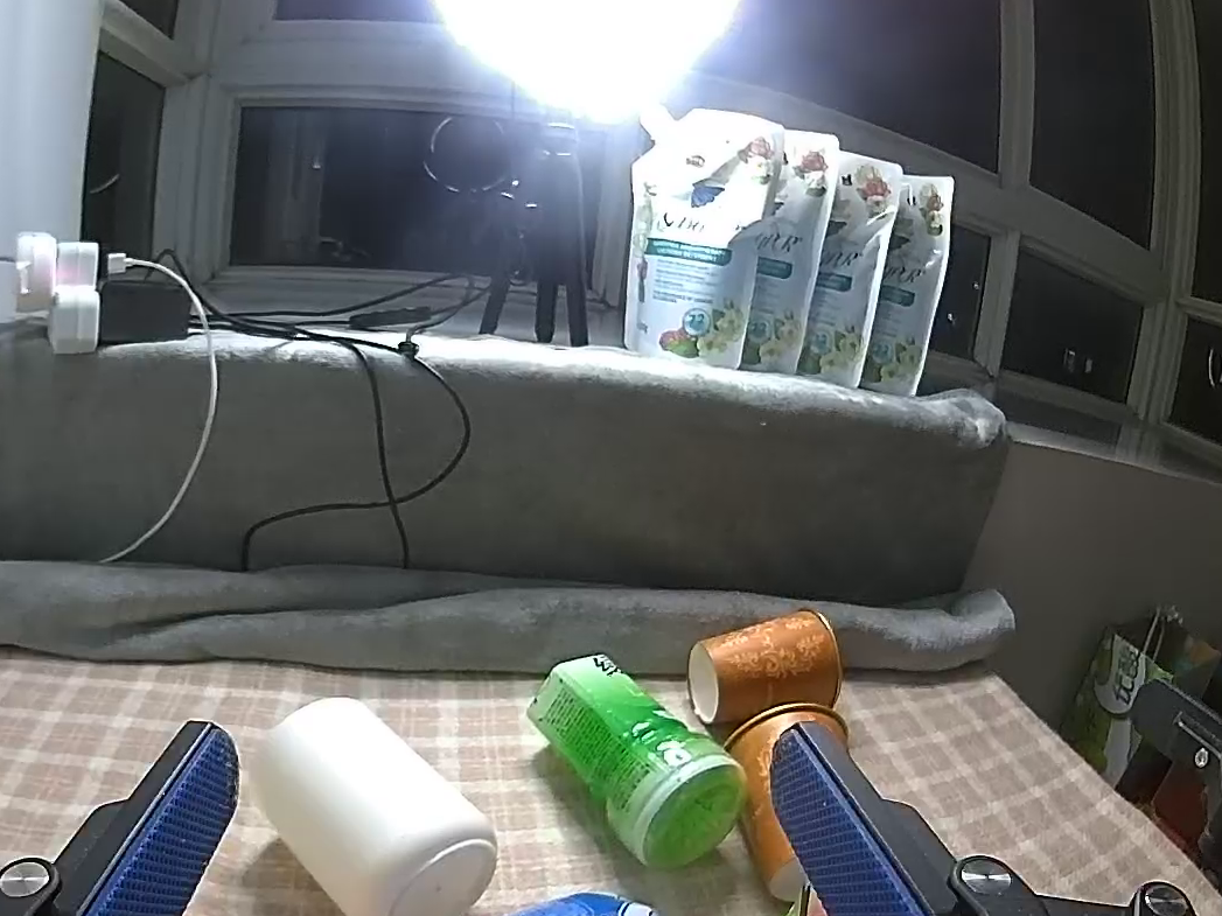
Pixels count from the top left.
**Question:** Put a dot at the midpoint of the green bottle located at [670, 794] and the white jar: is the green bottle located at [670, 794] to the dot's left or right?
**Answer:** right

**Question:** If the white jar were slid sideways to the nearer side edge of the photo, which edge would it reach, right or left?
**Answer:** left

